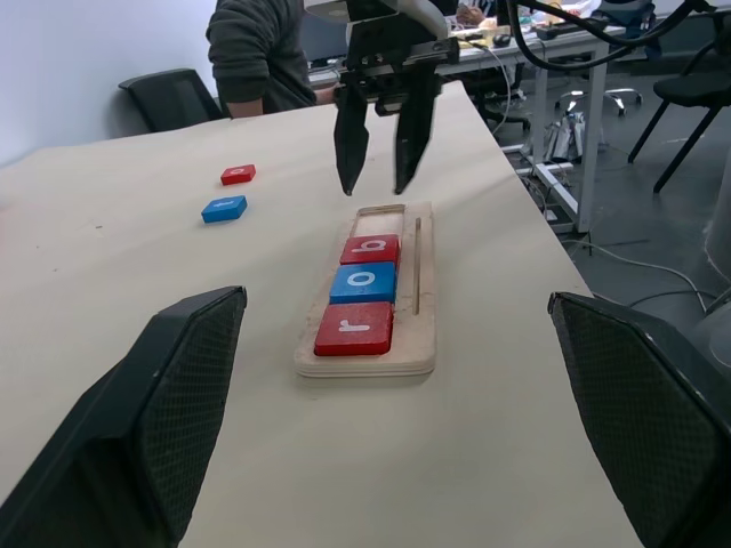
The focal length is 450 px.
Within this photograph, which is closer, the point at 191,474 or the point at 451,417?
the point at 191,474

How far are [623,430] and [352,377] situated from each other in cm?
12.8

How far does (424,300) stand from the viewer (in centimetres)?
21.8

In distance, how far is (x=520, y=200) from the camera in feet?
1.021

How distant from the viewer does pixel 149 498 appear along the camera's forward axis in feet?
0.197

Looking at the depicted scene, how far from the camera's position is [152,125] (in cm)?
97.6

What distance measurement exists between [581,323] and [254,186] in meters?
0.402

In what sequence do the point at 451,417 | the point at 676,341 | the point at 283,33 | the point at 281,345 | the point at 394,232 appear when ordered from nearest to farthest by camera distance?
the point at 676,341 → the point at 451,417 → the point at 281,345 → the point at 394,232 → the point at 283,33

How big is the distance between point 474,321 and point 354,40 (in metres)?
0.173

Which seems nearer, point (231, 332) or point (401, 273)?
point (231, 332)

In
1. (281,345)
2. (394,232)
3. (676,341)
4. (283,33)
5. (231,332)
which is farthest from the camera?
(283,33)

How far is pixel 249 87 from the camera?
87.7 cm

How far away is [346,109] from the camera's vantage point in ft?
0.919

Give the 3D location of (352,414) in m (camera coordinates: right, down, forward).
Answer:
(-0.004, 0.053, 0.174)

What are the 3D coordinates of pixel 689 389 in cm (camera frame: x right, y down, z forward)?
(4.5, 1.5, 6.0)

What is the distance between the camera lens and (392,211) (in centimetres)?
30.9

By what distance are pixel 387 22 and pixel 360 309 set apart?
0.532ft

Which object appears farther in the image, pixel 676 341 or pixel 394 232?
pixel 394 232

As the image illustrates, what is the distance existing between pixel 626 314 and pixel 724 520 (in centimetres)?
3.2

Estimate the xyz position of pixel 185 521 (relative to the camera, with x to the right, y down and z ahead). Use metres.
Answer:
(-0.028, 0.038, 0.070)

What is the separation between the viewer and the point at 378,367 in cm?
18.7

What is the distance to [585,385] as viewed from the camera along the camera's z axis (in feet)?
0.287
